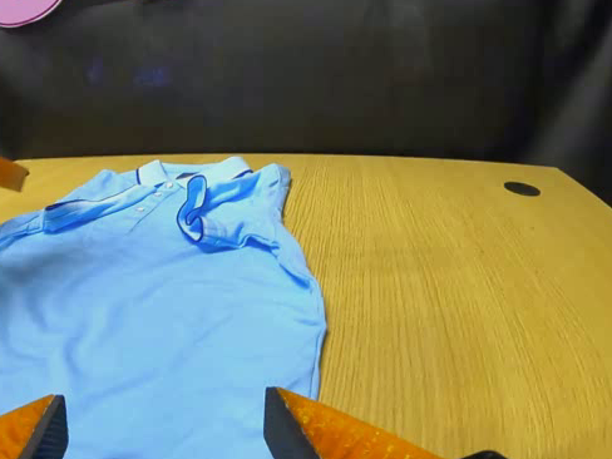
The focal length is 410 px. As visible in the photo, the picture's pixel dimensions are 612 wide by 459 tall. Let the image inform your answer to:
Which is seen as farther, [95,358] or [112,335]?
[112,335]

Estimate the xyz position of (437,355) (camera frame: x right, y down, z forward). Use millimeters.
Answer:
(91, 89, 241)

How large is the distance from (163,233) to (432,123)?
516 mm

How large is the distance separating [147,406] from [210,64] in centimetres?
62.0

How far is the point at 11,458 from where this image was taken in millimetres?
71

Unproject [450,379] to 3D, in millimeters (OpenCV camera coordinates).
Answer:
(97, 100, 222)

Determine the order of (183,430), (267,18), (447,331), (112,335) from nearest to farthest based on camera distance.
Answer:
(183,430)
(112,335)
(447,331)
(267,18)

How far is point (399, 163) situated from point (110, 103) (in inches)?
20.96

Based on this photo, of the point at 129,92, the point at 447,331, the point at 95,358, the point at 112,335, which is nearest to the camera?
the point at 95,358

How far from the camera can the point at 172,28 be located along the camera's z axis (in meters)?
0.587

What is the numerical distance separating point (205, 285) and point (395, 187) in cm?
32.2

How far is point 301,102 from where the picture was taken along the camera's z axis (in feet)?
2.154

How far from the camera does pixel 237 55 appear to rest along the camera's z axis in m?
0.616

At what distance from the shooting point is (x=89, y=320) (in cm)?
24.7

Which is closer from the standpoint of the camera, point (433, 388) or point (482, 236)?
point (433, 388)

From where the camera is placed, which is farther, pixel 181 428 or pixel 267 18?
pixel 267 18

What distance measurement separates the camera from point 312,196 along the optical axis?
0.488 m

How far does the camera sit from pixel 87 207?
0.404 metres

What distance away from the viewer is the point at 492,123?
66.0 cm

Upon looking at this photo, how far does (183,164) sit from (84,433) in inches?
22.15

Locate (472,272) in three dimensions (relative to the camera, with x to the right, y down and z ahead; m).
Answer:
(0.152, 0.041, 0.334)

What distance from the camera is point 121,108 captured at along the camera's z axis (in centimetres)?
66.0

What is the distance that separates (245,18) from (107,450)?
681mm
